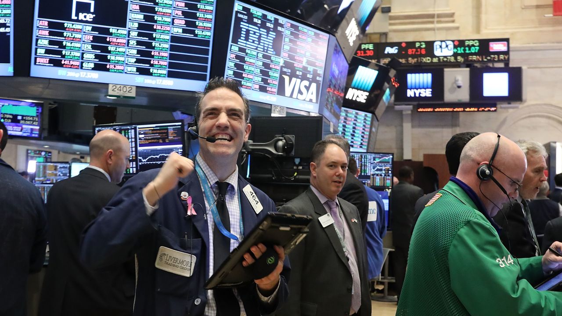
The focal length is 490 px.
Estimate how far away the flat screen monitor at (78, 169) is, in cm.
570.7
